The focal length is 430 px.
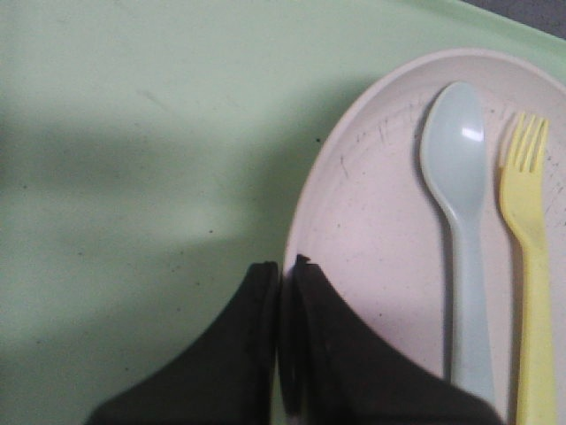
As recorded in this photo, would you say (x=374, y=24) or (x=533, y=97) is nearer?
(x=533, y=97)

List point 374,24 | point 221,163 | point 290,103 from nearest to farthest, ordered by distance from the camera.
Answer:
point 221,163
point 290,103
point 374,24

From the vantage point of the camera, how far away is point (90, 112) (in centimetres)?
15.2

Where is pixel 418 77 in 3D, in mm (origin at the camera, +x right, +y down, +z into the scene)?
(53, -45, 171)

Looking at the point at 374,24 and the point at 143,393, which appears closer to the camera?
the point at 143,393

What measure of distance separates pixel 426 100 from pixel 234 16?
0.299 feet

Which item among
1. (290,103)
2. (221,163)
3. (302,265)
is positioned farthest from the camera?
(290,103)

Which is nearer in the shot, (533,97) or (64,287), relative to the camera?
(64,287)

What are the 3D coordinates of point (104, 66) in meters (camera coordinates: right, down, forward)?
(-0.065, -0.046, 0.159)

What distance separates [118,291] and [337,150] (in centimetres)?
8.9

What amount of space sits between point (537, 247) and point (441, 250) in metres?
0.051

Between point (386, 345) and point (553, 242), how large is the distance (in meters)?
0.177

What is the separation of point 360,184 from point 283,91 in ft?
0.184

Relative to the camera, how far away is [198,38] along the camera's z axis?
180 millimetres

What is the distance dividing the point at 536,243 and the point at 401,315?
3.23 inches

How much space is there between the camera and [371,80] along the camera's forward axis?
0.722 ft

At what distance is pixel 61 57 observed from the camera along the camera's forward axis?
15.3cm

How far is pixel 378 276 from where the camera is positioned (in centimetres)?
17.0

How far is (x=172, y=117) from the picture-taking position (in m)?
0.166

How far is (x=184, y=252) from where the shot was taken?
6.11 inches

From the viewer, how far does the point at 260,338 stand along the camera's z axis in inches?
3.19

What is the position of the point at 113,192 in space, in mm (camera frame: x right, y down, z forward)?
(-58, 0, 149)

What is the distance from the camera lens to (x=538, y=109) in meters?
0.203
